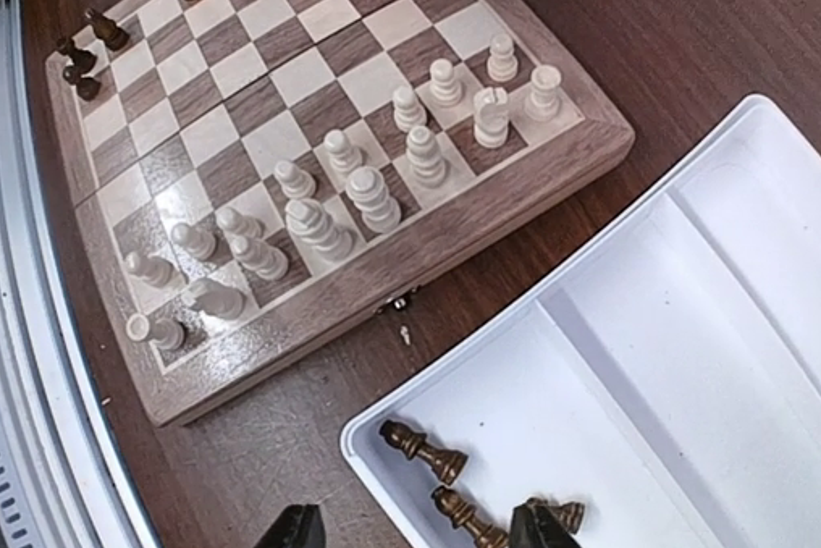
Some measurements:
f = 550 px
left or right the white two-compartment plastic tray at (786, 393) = right
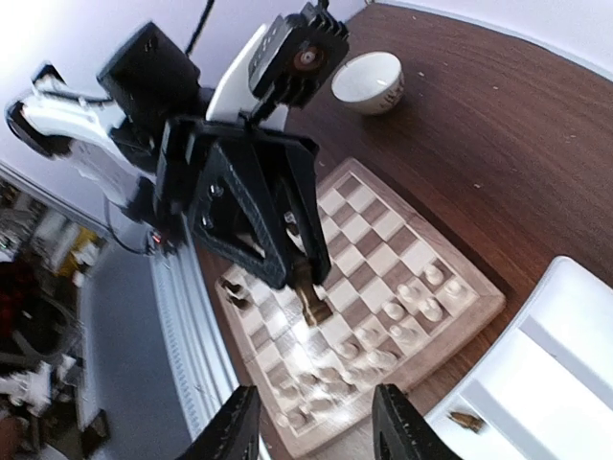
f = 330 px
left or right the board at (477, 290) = right
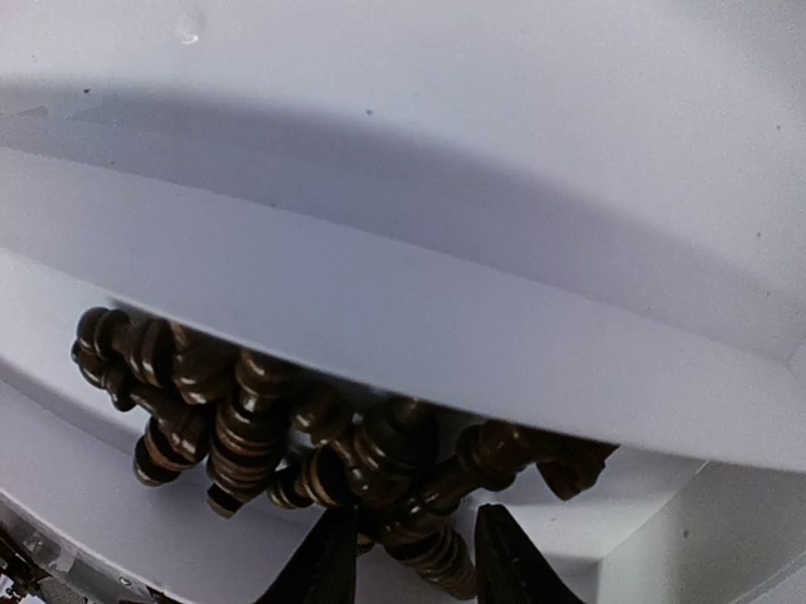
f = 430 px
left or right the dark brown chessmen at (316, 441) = left
